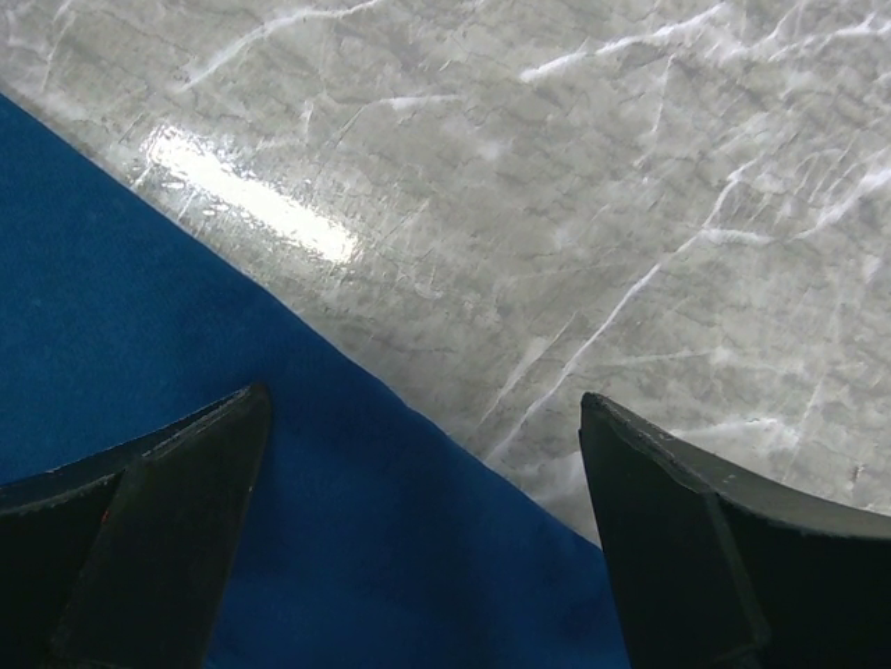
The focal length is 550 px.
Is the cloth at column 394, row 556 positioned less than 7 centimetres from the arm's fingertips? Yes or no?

Yes

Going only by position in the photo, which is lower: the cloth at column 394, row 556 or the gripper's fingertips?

The cloth at column 394, row 556

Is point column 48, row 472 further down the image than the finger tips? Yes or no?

Yes

